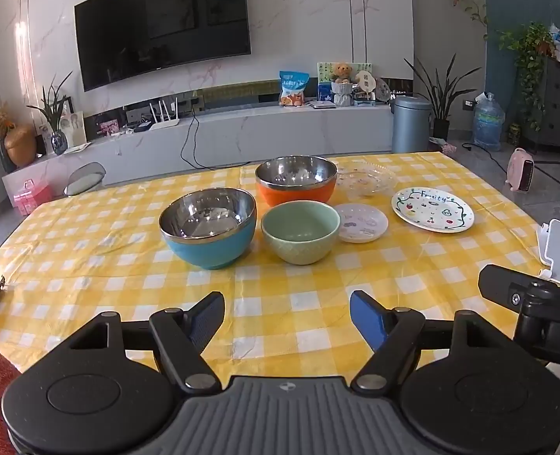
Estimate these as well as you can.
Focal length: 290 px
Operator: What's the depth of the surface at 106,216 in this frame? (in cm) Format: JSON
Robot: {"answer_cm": 51.7}
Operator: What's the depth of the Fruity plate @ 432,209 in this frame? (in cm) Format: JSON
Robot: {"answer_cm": 43.6}
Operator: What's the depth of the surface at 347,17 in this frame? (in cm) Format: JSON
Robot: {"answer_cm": 154.9}
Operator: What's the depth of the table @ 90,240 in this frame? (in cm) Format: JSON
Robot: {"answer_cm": 44.7}
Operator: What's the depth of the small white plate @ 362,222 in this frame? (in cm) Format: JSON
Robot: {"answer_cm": 42.4}
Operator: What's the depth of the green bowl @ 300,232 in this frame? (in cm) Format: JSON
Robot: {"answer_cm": 38.8}
